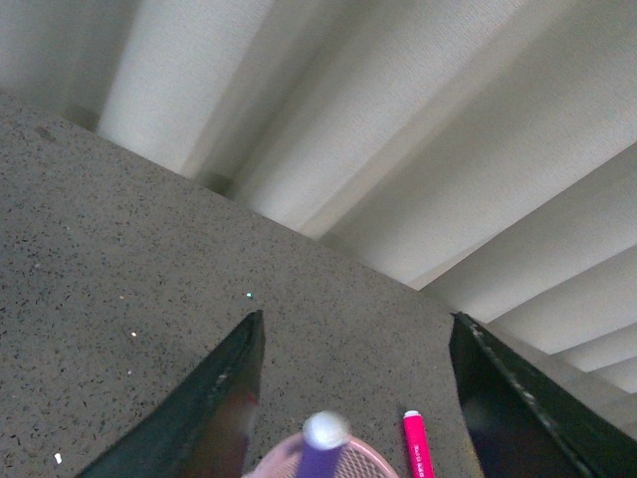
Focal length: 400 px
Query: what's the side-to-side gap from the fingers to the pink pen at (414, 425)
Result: right: 71mm
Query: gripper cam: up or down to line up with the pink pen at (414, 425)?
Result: down
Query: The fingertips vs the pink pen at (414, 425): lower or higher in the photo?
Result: higher
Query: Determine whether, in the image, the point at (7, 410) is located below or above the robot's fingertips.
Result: below
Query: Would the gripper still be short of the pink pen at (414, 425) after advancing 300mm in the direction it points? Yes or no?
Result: no
